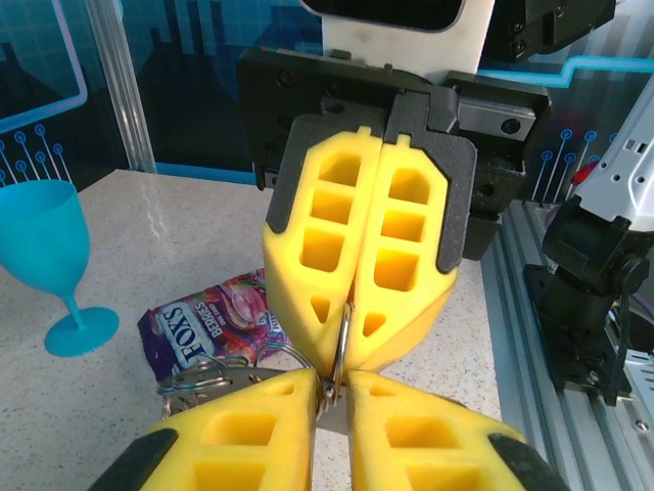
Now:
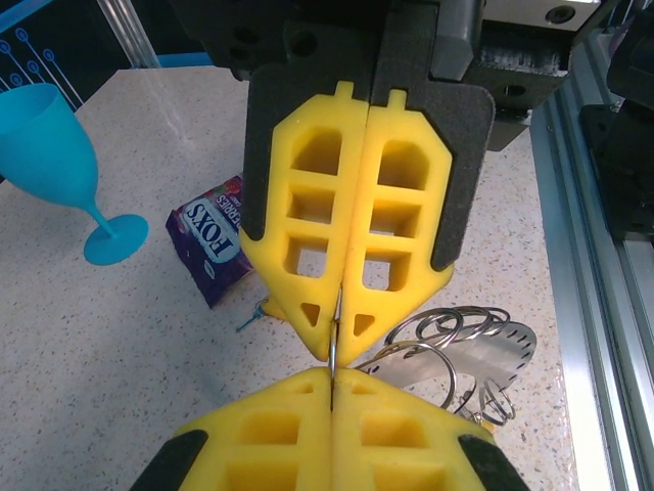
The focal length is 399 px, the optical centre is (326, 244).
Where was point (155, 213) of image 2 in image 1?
[129, 309]
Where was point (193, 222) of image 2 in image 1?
[168, 324]
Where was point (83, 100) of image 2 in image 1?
[77, 190]
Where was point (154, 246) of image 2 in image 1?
[122, 343]
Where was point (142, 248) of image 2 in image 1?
[109, 343]
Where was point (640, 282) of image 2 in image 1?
[579, 431]
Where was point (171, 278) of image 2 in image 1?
[133, 379]
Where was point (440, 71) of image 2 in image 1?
moved
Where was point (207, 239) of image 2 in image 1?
[180, 344]
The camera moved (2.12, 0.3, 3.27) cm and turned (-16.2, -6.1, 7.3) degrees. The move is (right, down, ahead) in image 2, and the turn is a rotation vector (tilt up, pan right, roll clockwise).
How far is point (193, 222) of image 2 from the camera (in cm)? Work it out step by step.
In image 1: (168, 324)
Lens distortion: small
Without the rotation = (168, 324) rotated by (16.2, 6.1, -7.3) degrees = (222, 225)
Disparity in x = 222 - 193 = 29 px
Pixels from centre = 222 - 326 = -104 px
Depth = (focal length * move right - pixels from centre * move ahead) / disparity = (399 * 2.12 - (-104) * 3.27) / 29 = (845.88 - (-340.08)) / 29 = 1185.96 / 29 = 40.9 cm
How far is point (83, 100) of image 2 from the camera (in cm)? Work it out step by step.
In image 1: (77, 190)
Lens distortion: small
Without the rotation = (77, 190) rotated by (16.2, 6.1, -7.3) degrees = (106, 106)
Disparity in x = 106 - 83 = 23 px
Pixels from centre = 106 - 326 = -220 px
Depth = (focal length * move right - pixels from centre * move ahead) / disparity = (399 * 2.12 - (-220) * 3.27) / 23 = (845.88 - (-719.4)) / 23 = 1565.28 / 23 = 68.1 cm
